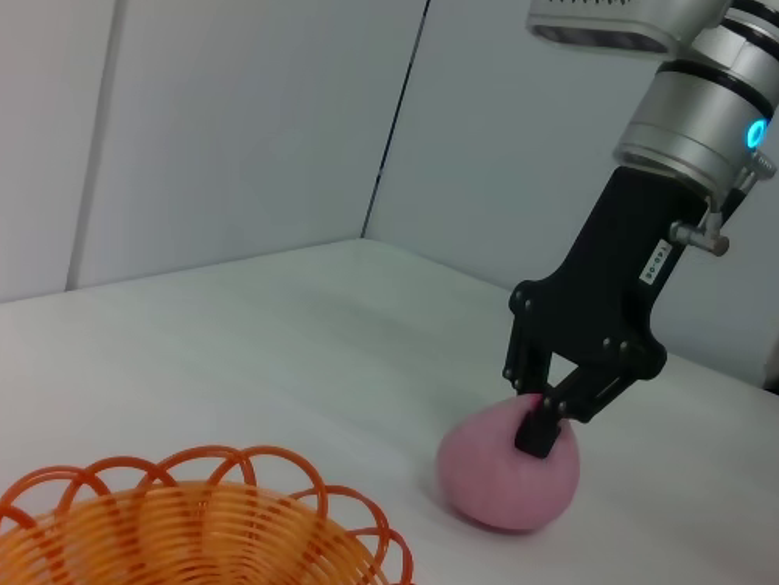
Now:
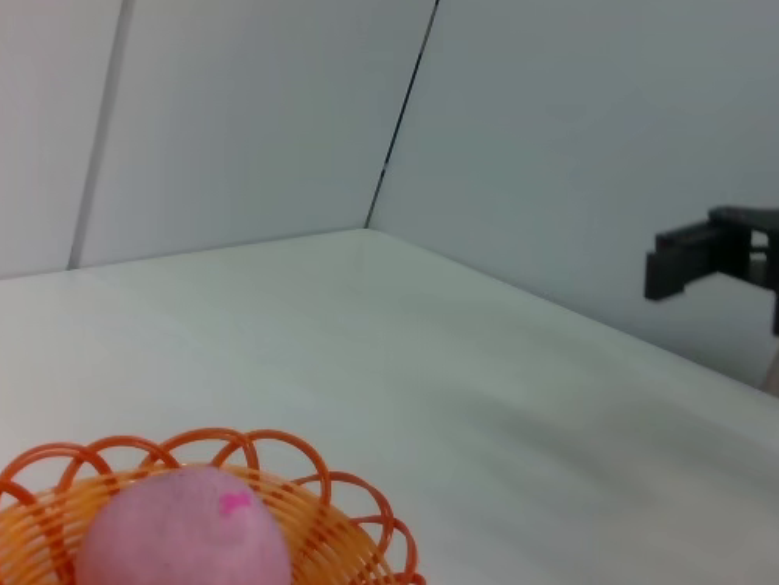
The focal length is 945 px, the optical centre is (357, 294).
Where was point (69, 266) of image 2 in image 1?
[66, 288]
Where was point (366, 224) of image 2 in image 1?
[362, 233]
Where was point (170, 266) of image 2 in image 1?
[166, 284]
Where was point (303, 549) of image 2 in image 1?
[301, 563]
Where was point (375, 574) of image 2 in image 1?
out of view
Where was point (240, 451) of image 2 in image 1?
[237, 468]
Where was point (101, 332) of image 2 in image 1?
[99, 352]
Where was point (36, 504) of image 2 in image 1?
[36, 527]
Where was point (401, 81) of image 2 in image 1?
[391, 93]
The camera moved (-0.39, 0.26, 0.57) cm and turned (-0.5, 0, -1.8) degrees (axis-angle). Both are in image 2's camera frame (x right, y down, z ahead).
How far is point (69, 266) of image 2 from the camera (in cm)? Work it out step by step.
Match in image 1: (66, 288)
Lens distortion: small
Without the rotation = (66, 288) rotated by (0.5, 0, 1.8) degrees = (66, 271)
Parallax in y = 271 − 266 = 5 px, too small to triangulate
Depth ≈ 57.8 cm
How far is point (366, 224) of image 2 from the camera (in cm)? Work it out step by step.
Match in image 1: (362, 233)
Lens distortion: small
Without the rotation = (362, 233) rotated by (0.5, 0, 1.8) degrees = (364, 225)
Parallax in x = 364 − 366 = -2 px, too small to triangulate
Depth ≈ 90.3 cm
